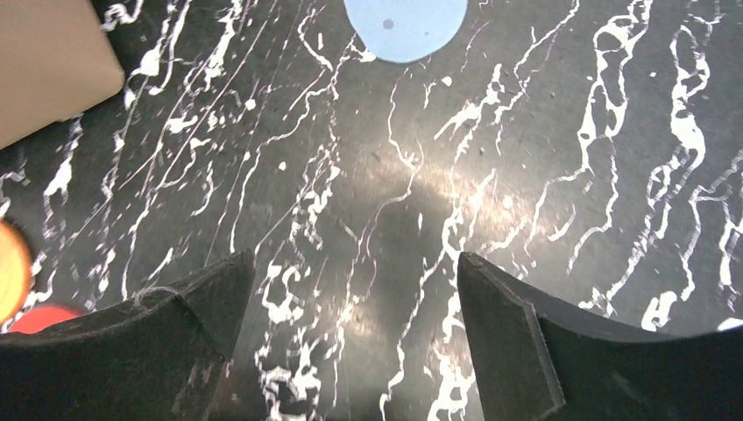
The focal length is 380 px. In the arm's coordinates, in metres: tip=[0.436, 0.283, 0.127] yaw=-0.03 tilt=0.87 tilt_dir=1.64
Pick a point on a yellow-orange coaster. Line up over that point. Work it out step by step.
Yellow-orange coaster: at (14, 249)
Where the gripper would land: (376, 239)
Error right in the image ≈ -0.267 m
Error up in the image ≈ -0.009 m
Image right, in the arm's axes = (cos(yaw), sin(yaw)) = (cos(-0.03), sin(-0.03)) = (1.000, -0.030)
Image up, in the arm's axes = (-sin(yaw), cos(yaw)) = (0.030, 1.000)
Move = error right · image right + error up · image up = -0.267 · (1.000, -0.030) + (-0.009) · (0.030, 1.000) = (-0.267, -0.001) m
New position = tip + move = (0.436, 0.283) + (-0.267, -0.001) = (0.169, 0.282) m
Distance to move = √((-0.267)² + (-0.001)²) = 0.267 m
Lined up already (within 0.02 m)? 0.267 ≥ 0.02, so no
